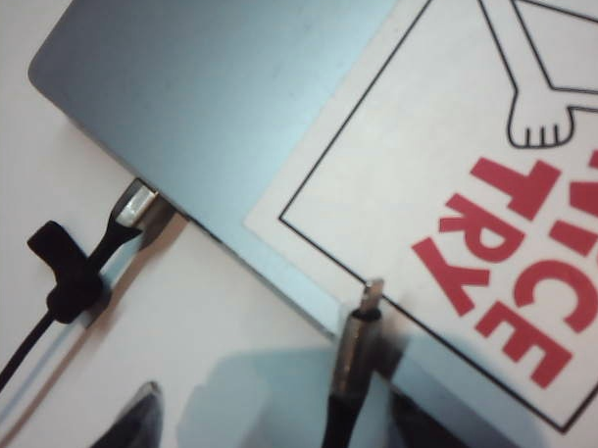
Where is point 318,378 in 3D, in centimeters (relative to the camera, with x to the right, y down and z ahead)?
(0.5, 4.2, 12.1)

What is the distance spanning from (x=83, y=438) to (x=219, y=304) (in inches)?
2.54

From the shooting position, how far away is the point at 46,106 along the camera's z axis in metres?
0.210

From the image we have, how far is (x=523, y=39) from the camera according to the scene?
0.334ft

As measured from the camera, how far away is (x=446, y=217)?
0.098m

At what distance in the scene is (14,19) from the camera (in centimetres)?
24.6

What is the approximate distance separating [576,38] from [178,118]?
0.108m

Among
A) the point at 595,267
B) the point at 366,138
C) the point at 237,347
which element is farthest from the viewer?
the point at 237,347

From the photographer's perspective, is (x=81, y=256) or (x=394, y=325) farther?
(x=81, y=256)

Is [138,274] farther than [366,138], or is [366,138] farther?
[138,274]

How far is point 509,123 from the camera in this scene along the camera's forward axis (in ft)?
0.321

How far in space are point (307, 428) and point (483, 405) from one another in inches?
2.00

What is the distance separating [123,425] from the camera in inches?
3.33

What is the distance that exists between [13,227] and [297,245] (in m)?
0.148

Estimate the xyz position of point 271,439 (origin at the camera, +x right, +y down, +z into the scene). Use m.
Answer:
(-0.008, 0.059, 0.121)

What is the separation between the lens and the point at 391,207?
10.4 cm

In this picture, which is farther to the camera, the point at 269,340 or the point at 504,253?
the point at 269,340

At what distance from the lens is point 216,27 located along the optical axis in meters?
0.145

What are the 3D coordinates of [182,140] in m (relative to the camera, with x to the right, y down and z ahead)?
(-0.035, -0.025, 0.138)

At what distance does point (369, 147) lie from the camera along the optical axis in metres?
0.111

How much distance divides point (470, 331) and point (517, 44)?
2.62 inches

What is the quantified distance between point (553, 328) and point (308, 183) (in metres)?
0.064

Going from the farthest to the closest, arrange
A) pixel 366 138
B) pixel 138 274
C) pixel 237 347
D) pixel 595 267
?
pixel 138 274
pixel 237 347
pixel 366 138
pixel 595 267
